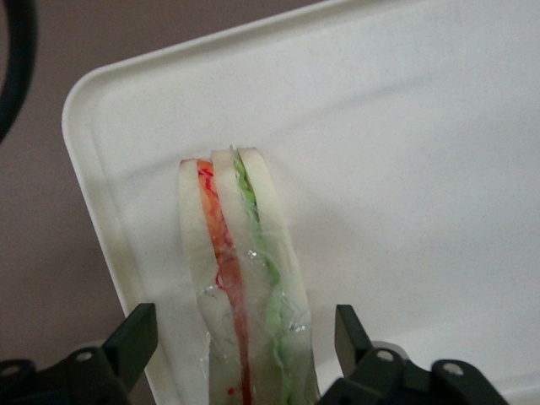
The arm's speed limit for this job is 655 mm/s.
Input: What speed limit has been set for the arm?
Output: 655 mm/s
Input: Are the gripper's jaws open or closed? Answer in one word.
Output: Open
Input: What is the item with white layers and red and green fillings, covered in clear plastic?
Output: A wrapped sandwich
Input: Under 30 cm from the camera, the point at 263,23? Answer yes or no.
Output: Yes
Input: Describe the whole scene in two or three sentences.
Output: A sandwich in clear plastic wrap, with red and green fillings, lies on a large off-white tray with rounded corners. The tray rests on a brownish surface, and the two black jaws of a gripper reach in from the bottom of the view. A dark curved object is partly visible at the upper left.
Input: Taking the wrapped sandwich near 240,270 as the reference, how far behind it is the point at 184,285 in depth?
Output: 5.8 cm more distance.
